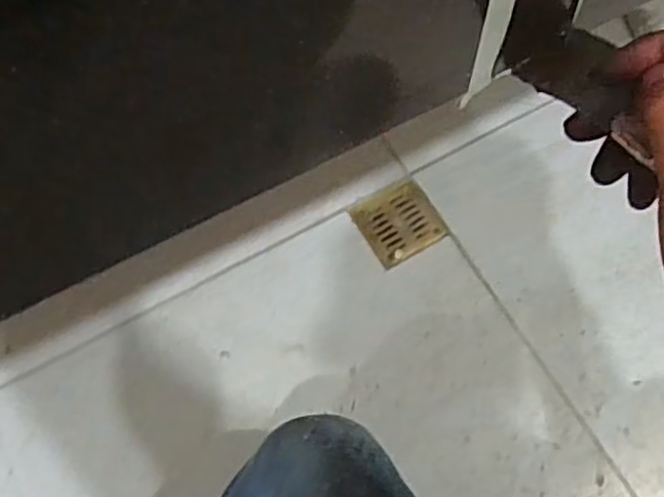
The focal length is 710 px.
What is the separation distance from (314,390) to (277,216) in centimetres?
24.9

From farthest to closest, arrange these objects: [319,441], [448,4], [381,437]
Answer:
[381,437], [319,441], [448,4]

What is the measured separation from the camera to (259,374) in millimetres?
893

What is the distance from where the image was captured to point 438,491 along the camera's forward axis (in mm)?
829

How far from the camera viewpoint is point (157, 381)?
35.00 inches

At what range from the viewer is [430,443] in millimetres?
847

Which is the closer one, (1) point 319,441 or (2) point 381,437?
(1) point 319,441

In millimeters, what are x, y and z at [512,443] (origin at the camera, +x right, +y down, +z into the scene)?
(217, 233, 840)

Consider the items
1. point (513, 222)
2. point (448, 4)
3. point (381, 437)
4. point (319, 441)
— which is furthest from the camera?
point (513, 222)

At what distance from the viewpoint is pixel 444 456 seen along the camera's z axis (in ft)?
2.757

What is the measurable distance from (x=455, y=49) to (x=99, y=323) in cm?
73.1

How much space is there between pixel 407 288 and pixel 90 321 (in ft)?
1.317

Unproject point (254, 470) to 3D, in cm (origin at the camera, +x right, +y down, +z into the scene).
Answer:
(-6.6, 19.3, 63.2)

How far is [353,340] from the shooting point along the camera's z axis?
906mm

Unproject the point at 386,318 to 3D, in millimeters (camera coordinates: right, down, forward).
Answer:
(71, 89, 914)

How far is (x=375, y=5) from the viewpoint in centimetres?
29.4

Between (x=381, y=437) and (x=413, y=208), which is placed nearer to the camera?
(x=381, y=437)

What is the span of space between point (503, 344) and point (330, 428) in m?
0.321

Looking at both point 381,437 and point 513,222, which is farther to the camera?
point 513,222

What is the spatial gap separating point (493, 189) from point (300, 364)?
13.90 inches

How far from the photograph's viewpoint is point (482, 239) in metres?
0.969

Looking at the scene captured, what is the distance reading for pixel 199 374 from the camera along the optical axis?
0.892 metres

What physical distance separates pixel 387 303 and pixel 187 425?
284 mm
